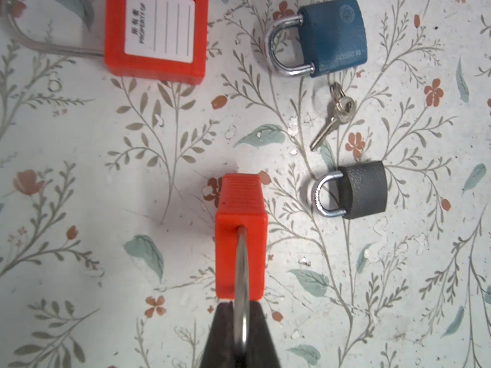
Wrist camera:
Q: If the photo were rotated 180 degrees, which side of the labelled red padlock at pixel (156, 14) would the blue padlock at pixel (328, 22) be on, left or right?
A: left
Q: If the labelled red padlock at pixel (156, 14) and the blue padlock at pixel (328, 22) were swept rightward together in the camera's view, which of the labelled red padlock at pixel (156, 14) or the blue padlock at pixel (328, 22) would be at the back, liable to be bumped from behind?
A: the labelled red padlock
